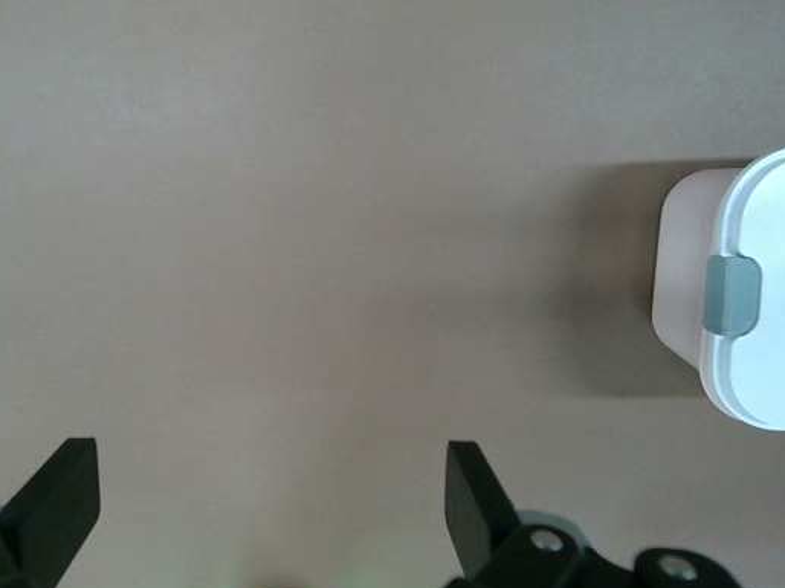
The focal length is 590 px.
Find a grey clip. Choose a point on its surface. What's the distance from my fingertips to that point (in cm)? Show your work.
Where the fingertips would meet: at (271, 473), depth ~ 16.4 cm
Grey clip: at (733, 297), depth ~ 47.2 cm
Ahead = object depth - fingertip depth = 47.2 - 16.4 = 30.8 cm
Right of the fingertips ~ 35.3 cm
Down from the fingertips ~ -2.4 cm
Distance = sqrt(ahead**2 + right**2 + down**2) = sqrt(30.8**2 + 35.3**2 + (-2.4)**2) = 46.9 cm
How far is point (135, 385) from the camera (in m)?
0.67
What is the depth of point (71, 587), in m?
0.72
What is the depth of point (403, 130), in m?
0.61
